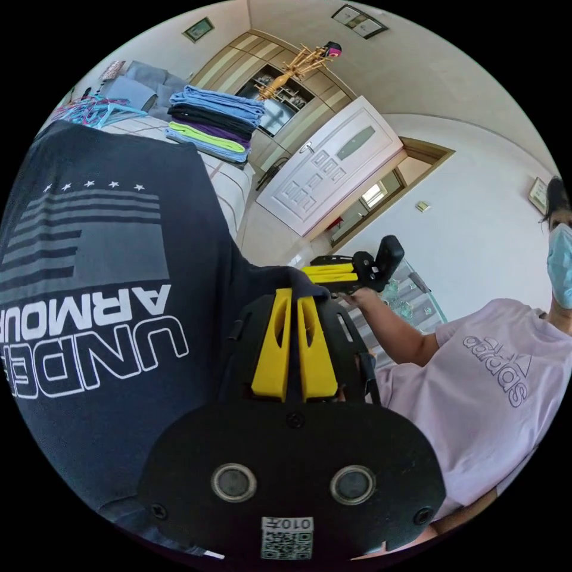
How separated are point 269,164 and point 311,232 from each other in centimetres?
205.1

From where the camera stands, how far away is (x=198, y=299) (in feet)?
0.730

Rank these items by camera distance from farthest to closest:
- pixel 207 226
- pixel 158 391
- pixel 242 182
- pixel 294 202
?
pixel 294 202 → pixel 242 182 → pixel 207 226 → pixel 158 391

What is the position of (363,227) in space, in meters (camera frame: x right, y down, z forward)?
(0.848, -0.717, 1.698)

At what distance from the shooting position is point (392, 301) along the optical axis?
3.472 ft

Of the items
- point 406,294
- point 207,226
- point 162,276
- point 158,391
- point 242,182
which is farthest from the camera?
point 406,294

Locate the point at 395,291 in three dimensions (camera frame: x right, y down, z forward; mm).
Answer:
(767, -4, 1052)

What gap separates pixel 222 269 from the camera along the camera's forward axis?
11.60 inches

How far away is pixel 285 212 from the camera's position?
2.526 metres

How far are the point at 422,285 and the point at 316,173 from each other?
2.097m

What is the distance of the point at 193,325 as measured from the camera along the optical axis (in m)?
0.201

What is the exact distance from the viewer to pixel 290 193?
229.5 cm

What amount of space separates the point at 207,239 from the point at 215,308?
13.9 centimetres

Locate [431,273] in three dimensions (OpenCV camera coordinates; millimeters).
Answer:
(1112, -143, 1011)

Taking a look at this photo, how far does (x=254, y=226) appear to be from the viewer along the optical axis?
1948 mm

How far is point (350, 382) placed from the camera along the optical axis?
62 millimetres

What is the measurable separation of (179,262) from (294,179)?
8.230 feet

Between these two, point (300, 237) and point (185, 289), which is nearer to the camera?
point (185, 289)

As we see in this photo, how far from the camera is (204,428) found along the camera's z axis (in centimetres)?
4.1

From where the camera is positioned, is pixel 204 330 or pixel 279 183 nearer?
pixel 204 330

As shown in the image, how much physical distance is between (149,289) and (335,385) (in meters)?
0.220

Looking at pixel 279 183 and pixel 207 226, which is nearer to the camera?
pixel 207 226

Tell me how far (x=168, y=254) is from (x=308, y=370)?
0.249 meters
